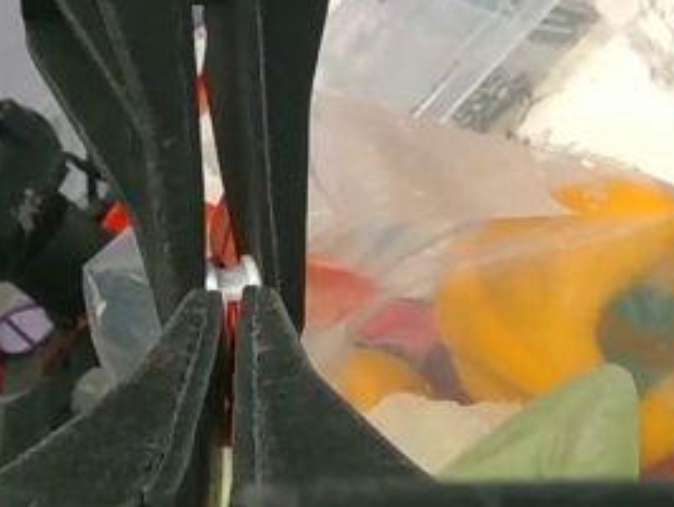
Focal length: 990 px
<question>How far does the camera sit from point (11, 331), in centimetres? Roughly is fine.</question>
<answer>66 centimetres</answer>
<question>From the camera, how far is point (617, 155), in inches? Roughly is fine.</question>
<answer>18 inches</answer>
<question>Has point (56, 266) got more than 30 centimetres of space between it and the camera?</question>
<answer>yep</answer>
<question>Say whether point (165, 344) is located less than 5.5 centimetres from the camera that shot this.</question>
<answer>nope</answer>
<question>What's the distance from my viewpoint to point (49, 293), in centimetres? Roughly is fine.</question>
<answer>59 centimetres</answer>
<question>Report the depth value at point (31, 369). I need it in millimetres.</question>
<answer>622 millimetres</answer>
